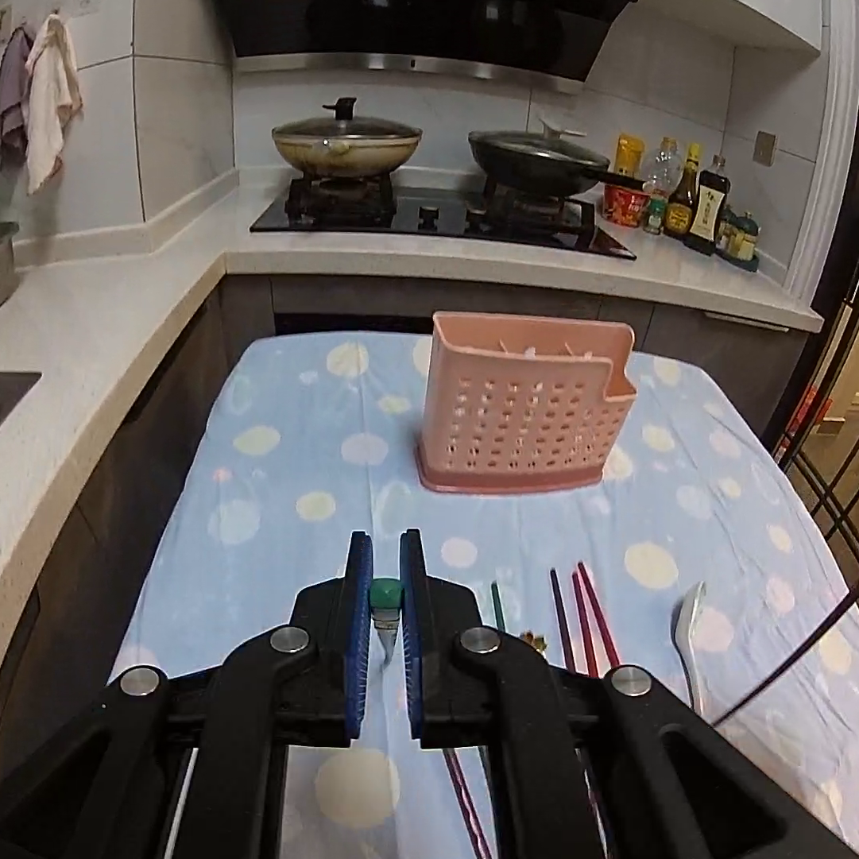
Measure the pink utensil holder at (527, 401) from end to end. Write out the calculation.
Physical size ≈ 15.9 cm
Opposite edges: (522, 492), (534, 317)
Apparent size = √((534 - 522)² + (492 - 317)²) = 175 px
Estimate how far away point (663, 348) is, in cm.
88.3
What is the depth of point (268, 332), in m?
0.864
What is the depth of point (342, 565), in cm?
36.5
